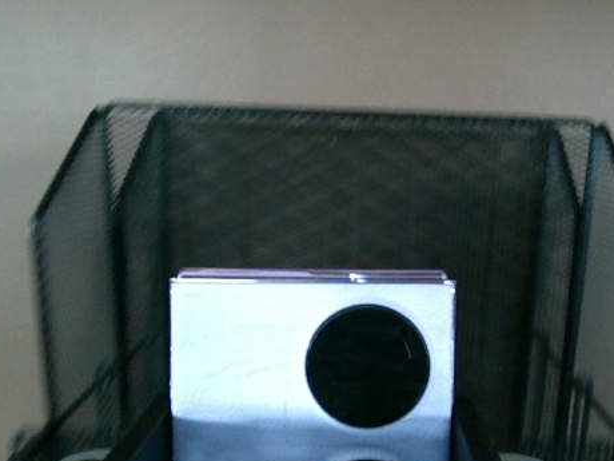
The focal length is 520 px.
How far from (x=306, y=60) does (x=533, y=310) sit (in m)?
0.214

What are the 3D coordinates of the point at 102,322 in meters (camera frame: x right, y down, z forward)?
(-0.098, 0.044, 0.257)

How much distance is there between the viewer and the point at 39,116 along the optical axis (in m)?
0.331

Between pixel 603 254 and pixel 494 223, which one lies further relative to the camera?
pixel 494 223

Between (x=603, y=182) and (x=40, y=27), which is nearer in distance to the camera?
(x=603, y=182)

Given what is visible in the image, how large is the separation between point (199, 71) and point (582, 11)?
23.5 cm

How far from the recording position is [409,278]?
0.439ft

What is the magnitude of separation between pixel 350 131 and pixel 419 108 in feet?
0.147

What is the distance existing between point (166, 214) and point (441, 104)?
7.20 inches

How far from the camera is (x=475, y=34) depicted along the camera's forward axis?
30.2 cm

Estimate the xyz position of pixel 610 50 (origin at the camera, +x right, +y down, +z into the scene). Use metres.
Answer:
(0.185, -0.110, 0.297)

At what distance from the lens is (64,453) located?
21.1 centimetres

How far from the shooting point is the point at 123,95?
32.5cm

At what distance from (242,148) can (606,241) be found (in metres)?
0.209

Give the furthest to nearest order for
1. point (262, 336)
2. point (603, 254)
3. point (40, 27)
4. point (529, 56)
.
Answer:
point (40, 27)
point (529, 56)
point (603, 254)
point (262, 336)

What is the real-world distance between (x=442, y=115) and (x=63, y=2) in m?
0.237

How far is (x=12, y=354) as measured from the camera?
35.9cm

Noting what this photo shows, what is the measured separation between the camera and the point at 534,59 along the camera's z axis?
301 mm

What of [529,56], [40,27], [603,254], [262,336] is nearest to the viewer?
[262,336]

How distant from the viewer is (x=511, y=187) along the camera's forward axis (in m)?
0.313

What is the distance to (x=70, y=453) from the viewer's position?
0.212m

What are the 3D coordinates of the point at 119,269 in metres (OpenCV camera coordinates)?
(-0.094, 0.020, 0.270)

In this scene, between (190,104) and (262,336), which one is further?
(190,104)
